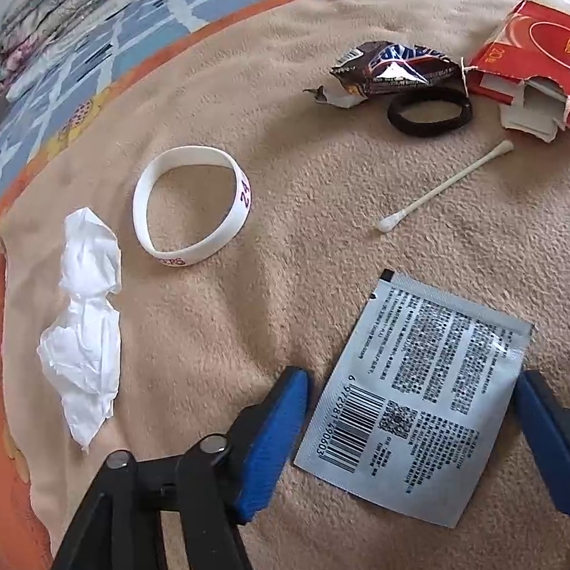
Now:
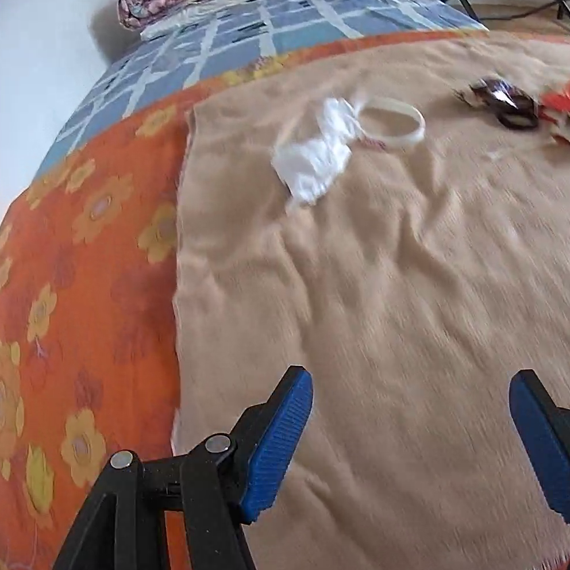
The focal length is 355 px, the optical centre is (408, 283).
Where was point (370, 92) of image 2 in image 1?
[171, 137]
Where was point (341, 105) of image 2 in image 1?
[86, 227]
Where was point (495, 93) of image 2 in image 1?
[383, 70]
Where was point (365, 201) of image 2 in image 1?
[166, 410]
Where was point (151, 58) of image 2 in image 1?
[12, 127]
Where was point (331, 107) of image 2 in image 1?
[72, 239]
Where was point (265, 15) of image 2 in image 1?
[116, 32]
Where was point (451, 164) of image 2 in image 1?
[304, 274]
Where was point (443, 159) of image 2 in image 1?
[287, 267]
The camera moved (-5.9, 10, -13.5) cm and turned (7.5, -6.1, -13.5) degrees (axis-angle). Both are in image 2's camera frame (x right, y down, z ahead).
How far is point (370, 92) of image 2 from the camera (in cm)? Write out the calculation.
Match in image 1: (171, 137)
Lens distortion: too large to triangulate
Depth by eye: about 31.8 cm
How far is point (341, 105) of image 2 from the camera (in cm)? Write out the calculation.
Match in image 1: (86, 227)
Lens distortion: too large to triangulate
Depth by eye: about 24.7 cm
